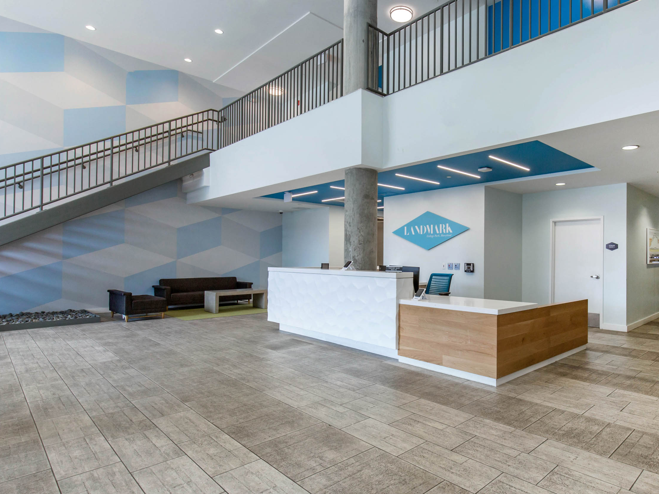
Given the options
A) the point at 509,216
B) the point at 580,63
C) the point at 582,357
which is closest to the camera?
the point at 580,63

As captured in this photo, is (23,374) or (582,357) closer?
(23,374)

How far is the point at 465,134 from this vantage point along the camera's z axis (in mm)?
5121

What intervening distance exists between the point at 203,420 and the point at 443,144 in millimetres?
4390

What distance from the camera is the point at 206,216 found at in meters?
12.0

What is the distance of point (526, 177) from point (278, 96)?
531 centimetres

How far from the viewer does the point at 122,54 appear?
10461 mm

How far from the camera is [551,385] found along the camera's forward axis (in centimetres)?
418

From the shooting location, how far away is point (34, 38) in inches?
363

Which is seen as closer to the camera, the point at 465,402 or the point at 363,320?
the point at 465,402

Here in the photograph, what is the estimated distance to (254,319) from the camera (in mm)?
8675

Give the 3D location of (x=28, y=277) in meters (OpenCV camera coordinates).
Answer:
(-6.77, 0.69, 8.91)

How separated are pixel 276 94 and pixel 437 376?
677cm

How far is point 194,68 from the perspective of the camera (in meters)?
11.3

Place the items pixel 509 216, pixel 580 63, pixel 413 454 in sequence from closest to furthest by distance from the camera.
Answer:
pixel 413 454, pixel 580 63, pixel 509 216

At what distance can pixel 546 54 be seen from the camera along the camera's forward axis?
4.37 m

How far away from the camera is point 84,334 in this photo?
22.7ft

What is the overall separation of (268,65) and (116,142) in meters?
4.55

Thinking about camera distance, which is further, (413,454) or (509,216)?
(509,216)

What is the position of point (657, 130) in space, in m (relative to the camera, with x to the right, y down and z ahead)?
(3.59, -1.27, 4.26)

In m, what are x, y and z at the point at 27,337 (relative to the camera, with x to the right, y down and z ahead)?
(-5.06, 1.51, 6.65)

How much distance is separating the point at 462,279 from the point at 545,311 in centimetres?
345

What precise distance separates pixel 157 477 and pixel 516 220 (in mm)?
8613
